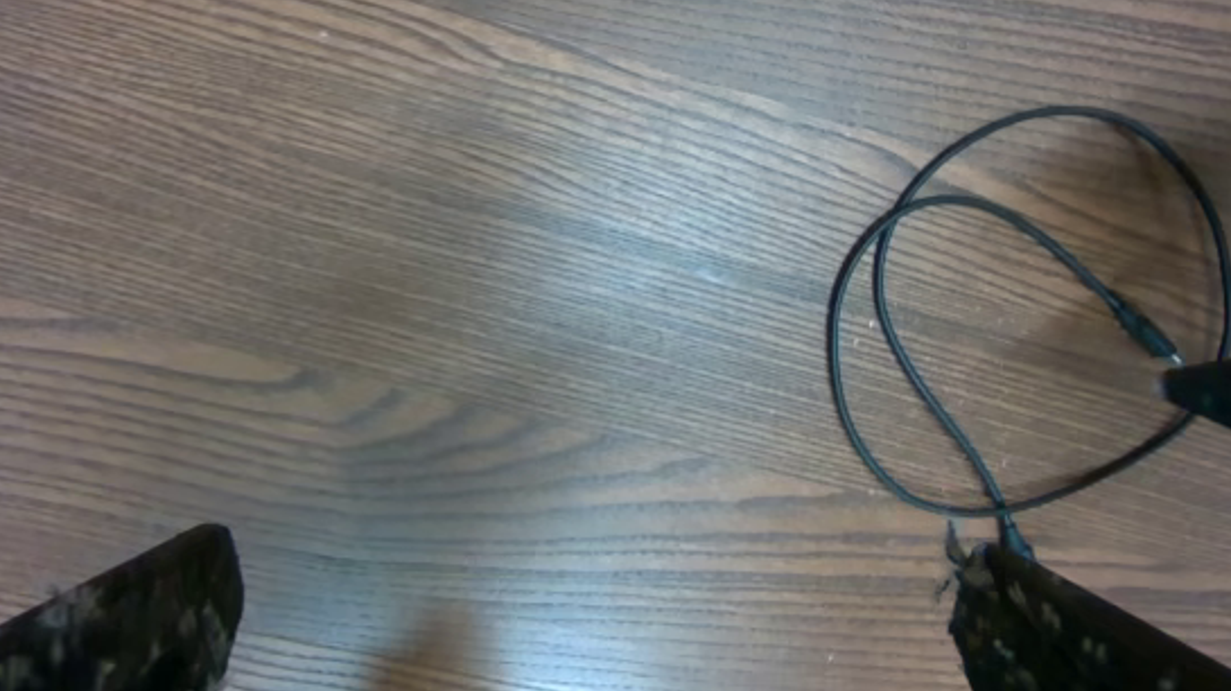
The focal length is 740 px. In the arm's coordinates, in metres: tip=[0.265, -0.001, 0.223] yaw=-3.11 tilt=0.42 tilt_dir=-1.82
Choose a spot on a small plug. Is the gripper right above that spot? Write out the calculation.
Small plug: pixel (1137, 324)
Where the gripper would land: (542, 359)
Offset right in the picture ≈ 0.288 m
Offset up in the picture ≈ 0.017 m
Picture right, in the arm's axes = (cos(yaw), sin(yaw)) = (cos(-3.11), sin(-3.11)) = (-1.000, -0.032)
Picture up, in the arm's axes = (-sin(yaw), cos(yaw)) = (0.032, -1.000)
Move = offset right · picture right + offset up · picture up = 0.288 · (-1.000, -0.032) + 0.017 · (0.032, -1.000) = (-0.287, -0.026) m
Target = tip + move = (0.265, -0.001) + (-0.287, -0.026) = (-0.022, -0.027) m
Distance to move = √((-0.287)² + (-0.026)²) = 0.288 m
Lined up (within 0.02 m)? 0.288 ≥ 0.02, so no
